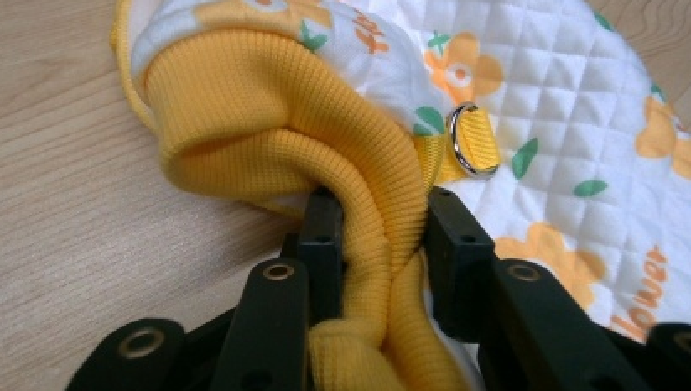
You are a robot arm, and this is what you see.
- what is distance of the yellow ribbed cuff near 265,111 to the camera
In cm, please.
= 7.3
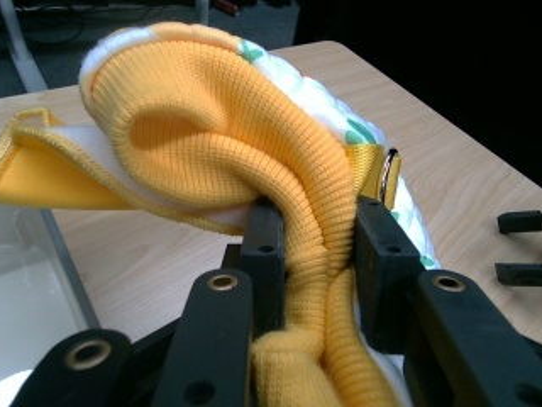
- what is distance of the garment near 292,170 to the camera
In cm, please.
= 9.4
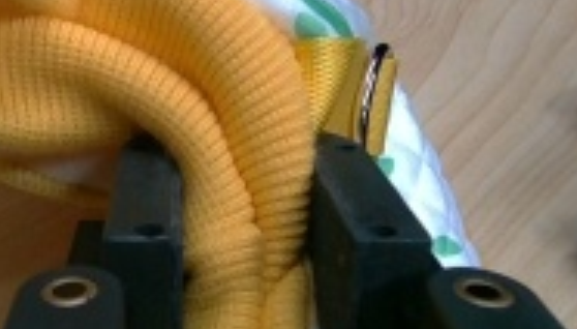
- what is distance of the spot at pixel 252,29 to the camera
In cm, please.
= 9.0
